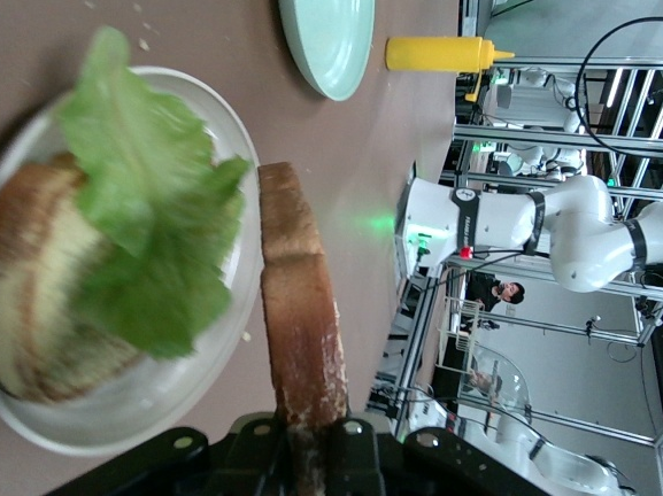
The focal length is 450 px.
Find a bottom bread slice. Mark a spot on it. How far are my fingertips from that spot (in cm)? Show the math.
Where the fingertips would meet: at (317, 393), depth ≈ 16.4 cm
Bottom bread slice: at (44, 279), depth ≈ 17.2 cm
Forward = object depth - fingertip depth = 17.2 - 16.4 = 0.8 cm
Right of the fingertips ≈ -10.7 cm
Down from the fingertips ≈ -4.1 cm
Total distance = √(forward² + right² + down²) = √(0.8² + (-10.7)² + (-4.1)²) = 11.5 cm
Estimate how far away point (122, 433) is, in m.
0.24
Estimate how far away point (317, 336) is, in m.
0.12
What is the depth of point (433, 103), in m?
1.11
